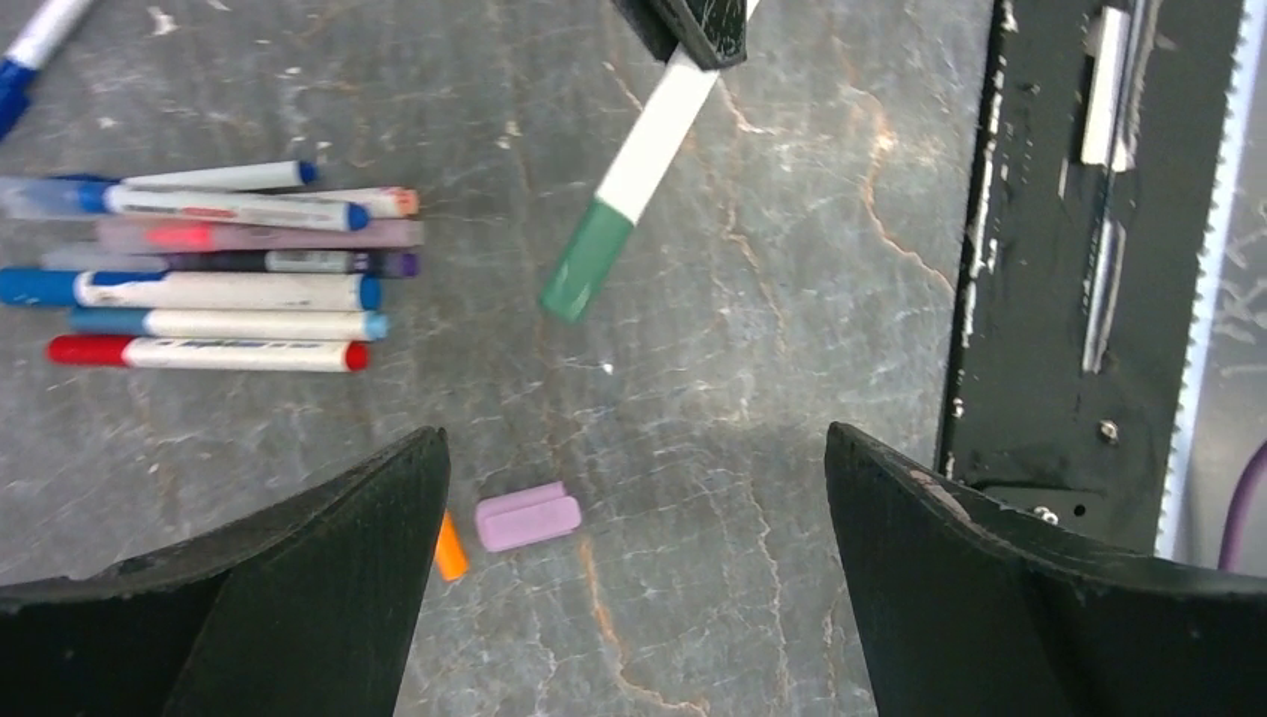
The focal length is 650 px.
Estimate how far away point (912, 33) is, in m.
0.287
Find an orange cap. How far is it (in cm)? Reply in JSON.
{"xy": [450, 559], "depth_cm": 28.4}
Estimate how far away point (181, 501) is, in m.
0.278
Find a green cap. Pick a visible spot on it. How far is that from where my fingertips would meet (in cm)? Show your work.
Where the fingertips would meet: at (635, 441), depth: about 14.9 cm
Green cap: at (595, 245), depth: about 16.3 cm
Forward = object depth - fingertip depth = 16.3 - 14.9 = 1.4 cm
Right of the fingertips: about -1.0 cm
Down from the fingertips: about -4.8 cm
Distance = sqrt(forward^2 + right^2 + down^2) = sqrt(1.4^2 + (-1.0)^2 + (-4.8)^2) = 5.1 cm
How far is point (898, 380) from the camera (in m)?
0.304
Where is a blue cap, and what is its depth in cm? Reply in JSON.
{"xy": [33, 287], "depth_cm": 24.9}
